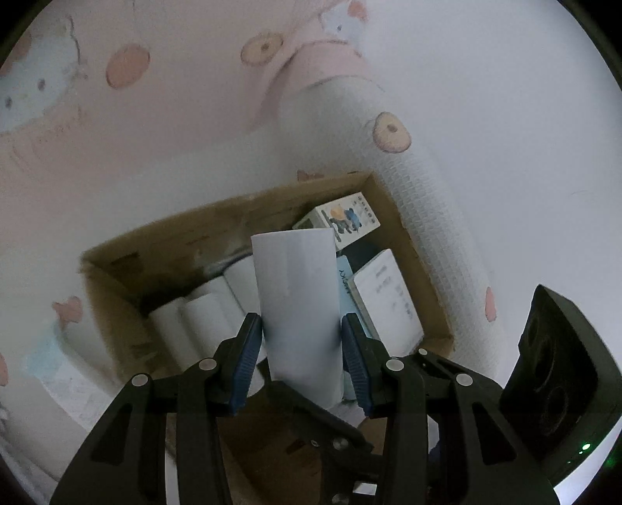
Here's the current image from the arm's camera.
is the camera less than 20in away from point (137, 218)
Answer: yes
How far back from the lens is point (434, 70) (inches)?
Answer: 10.1in
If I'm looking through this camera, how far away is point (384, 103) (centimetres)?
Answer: 25.6cm
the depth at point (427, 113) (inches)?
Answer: 11.3in
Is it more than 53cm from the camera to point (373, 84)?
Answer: no
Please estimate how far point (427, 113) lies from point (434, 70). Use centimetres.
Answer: 8.9cm
